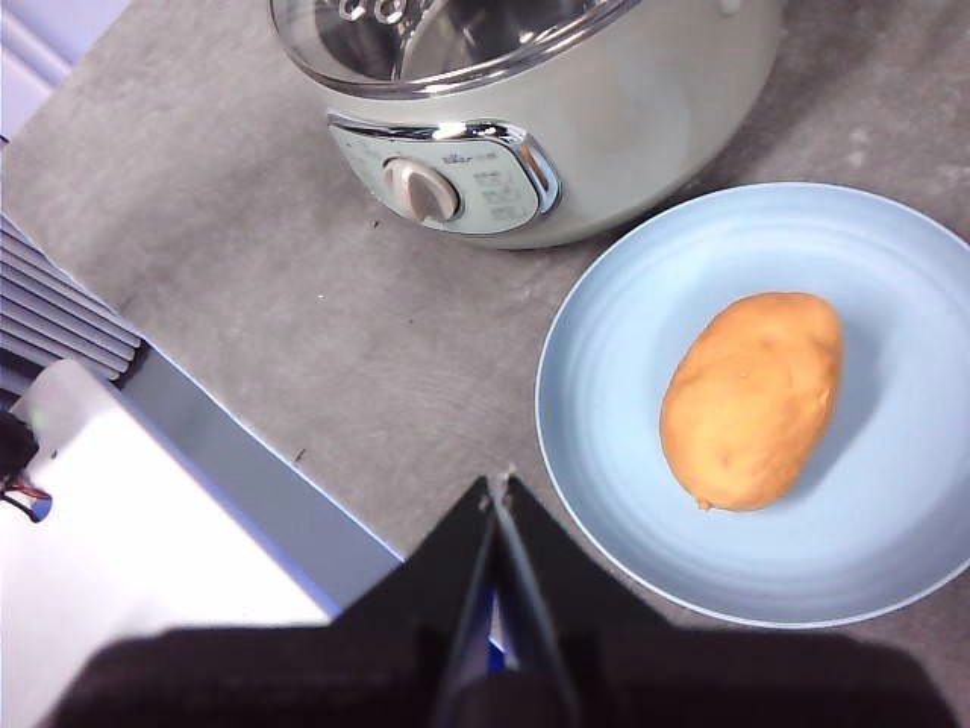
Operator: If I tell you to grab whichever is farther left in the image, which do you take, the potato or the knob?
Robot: the knob
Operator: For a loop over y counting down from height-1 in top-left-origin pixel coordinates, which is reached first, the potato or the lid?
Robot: the potato
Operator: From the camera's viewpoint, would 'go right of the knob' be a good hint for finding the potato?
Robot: yes
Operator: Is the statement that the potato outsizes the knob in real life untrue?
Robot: no
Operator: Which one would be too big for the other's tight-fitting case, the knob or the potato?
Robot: the potato
